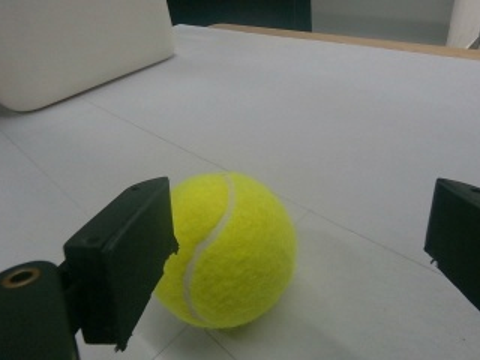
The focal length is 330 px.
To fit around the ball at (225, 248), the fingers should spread 49 mm.
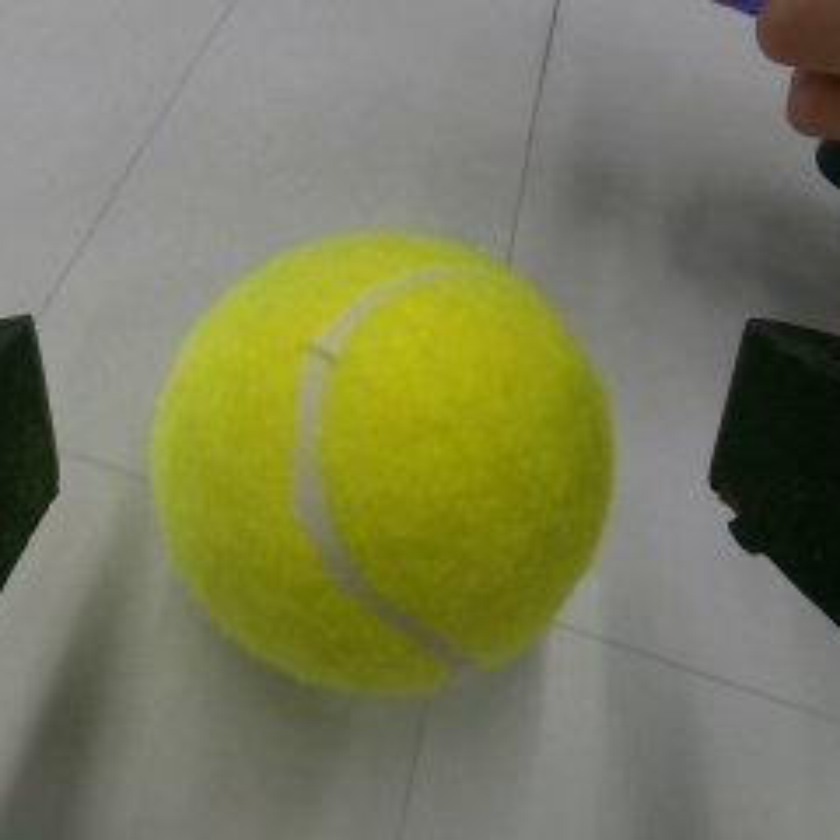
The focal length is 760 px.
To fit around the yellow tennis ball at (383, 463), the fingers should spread 60 mm.
